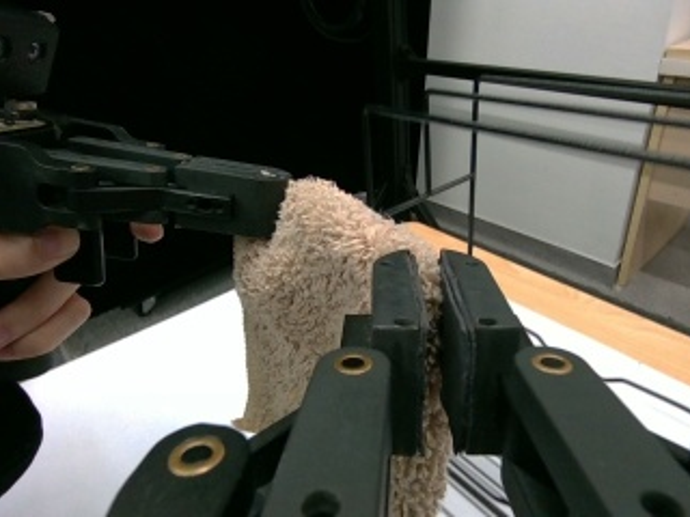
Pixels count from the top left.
How far into the scene is the towel near [307, 281], counting from the camera? (Unit: centimetres) Just the number.

16.9

Tell me the distance from the viewpoint to the point at [684, 233]. (Unit: centimetres) Just the number.

167.5

How far away from the viewer does the point at [490, 110] sit? (Unit: centimetres) Just the number.

158.2

the depth at the point at [660, 375]? (Unit: centimetres) Just the number.

40.2

If I'm looking through this camera, how far away is the point at [100, 451]? (Unit: centimetres) Just the number.

40.5

Please tell me the depth of the point at [641, 233] as seen from the camera. (Unit: centimetres) Just the number.

139.5

Give me the depth of the point at [650, 397]. (Unit: centimetres) Just the number.

38.3

